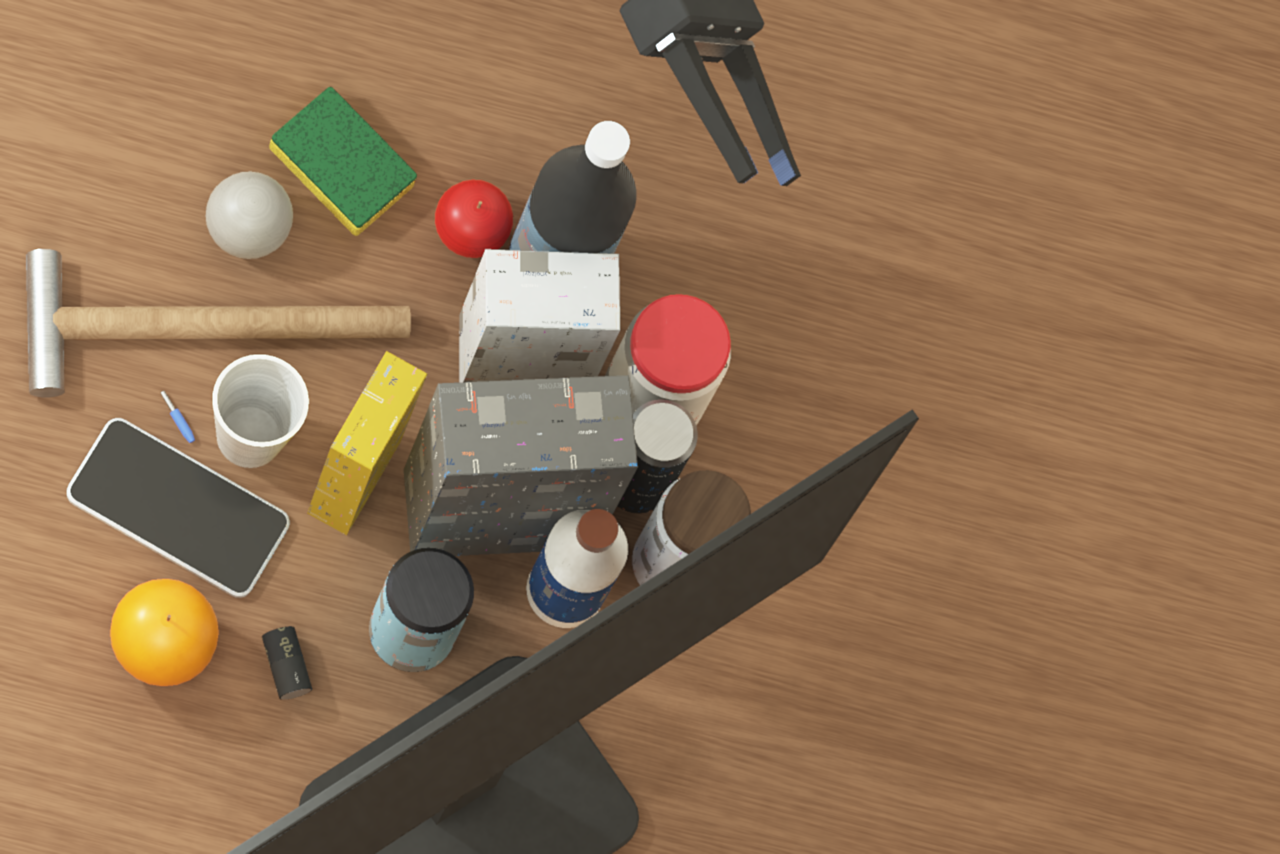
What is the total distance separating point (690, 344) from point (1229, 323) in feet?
1.589

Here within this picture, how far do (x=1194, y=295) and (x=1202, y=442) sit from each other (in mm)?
121

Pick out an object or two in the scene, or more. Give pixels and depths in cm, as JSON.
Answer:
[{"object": "plug", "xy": [178, 419], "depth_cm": 442.1}, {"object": "bottle", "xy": [577, 567], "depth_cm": 430.2}]

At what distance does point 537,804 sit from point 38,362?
50.5cm

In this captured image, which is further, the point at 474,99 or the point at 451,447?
the point at 474,99

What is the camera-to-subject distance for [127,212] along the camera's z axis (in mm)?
4471

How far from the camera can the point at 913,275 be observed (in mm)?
4555

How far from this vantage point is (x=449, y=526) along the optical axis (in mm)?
4348

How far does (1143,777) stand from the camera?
4.464 metres

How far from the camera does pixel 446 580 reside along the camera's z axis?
169.17 inches

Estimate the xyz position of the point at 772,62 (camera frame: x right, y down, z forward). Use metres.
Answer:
(0.105, -0.288, 4.589)

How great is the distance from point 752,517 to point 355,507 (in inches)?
19.87

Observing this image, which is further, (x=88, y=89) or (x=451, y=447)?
(x=88, y=89)

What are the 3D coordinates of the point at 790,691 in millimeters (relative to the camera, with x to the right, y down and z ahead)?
(115, 202, 4441)

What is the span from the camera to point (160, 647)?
4.303m

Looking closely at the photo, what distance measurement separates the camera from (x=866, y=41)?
4.607 meters

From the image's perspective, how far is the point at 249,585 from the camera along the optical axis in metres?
4.391
